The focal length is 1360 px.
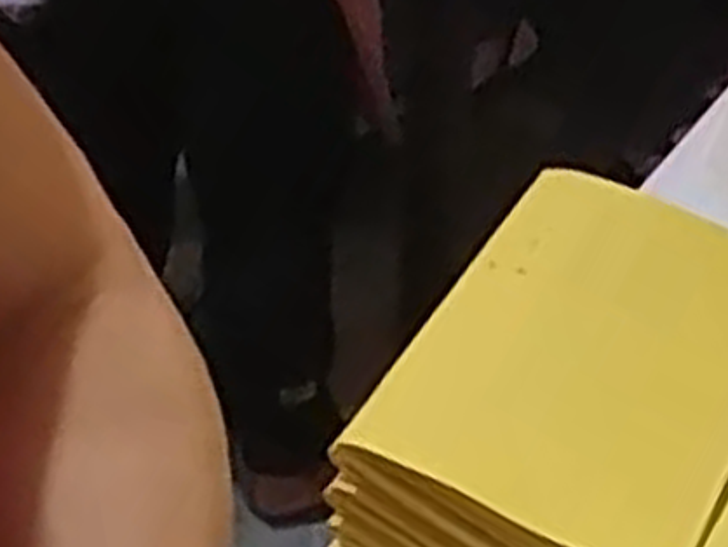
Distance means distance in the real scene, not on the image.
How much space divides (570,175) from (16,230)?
0.25m

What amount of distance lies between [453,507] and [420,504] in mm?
12

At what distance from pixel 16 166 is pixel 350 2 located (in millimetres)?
904

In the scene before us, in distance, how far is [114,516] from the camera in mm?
342

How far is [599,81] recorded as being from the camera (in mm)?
1944

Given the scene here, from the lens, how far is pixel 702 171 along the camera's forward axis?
686 millimetres

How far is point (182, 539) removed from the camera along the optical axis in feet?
1.15

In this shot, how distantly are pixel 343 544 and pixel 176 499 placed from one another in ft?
0.46

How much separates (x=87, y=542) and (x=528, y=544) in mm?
144

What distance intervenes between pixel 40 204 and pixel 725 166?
427 mm

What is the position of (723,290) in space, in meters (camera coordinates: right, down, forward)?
(0.138, 0.006, 0.525)

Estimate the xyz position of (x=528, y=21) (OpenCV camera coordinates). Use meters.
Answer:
(0.234, -0.358, 1.946)

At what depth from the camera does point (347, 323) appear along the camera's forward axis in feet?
5.14

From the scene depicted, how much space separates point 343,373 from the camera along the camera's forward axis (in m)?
1.55

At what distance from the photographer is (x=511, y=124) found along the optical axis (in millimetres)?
2005

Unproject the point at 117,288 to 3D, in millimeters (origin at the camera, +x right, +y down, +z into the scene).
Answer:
(-65, 4, 360)

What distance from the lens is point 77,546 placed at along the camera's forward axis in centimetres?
33.8

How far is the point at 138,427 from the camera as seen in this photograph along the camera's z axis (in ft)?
1.16
